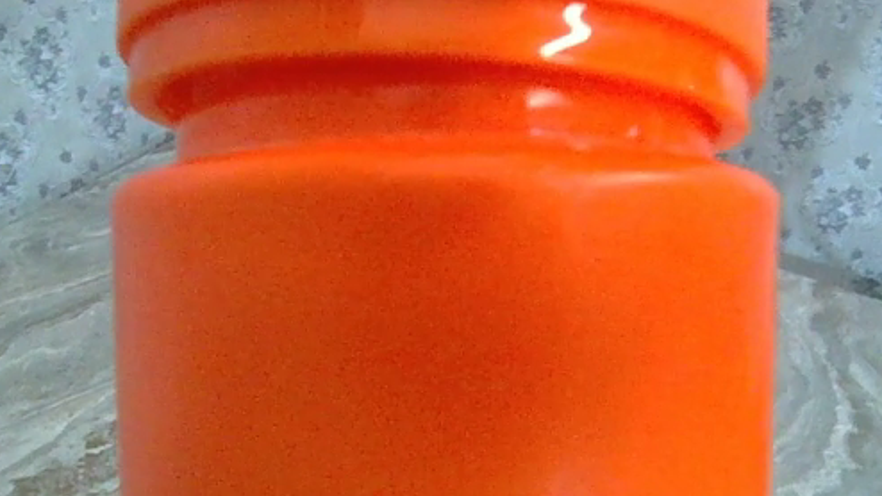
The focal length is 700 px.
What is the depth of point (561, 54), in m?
0.048
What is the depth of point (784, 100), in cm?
58.8
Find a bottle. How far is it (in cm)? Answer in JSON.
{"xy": [449, 388], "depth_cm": 4.5}
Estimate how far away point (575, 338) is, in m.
0.046
